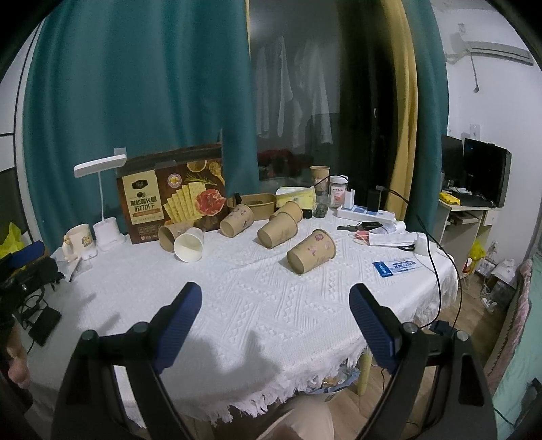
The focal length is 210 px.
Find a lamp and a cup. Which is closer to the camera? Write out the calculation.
Lamp: pixel (106, 229), depth ≈ 51.8 cm
Cup: pixel (317, 248), depth ≈ 40.0 cm
Comparison: 40.0 < 51.8
Closer to the camera: cup
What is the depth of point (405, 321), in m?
0.32
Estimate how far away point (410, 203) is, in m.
0.94
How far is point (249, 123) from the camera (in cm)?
59.9
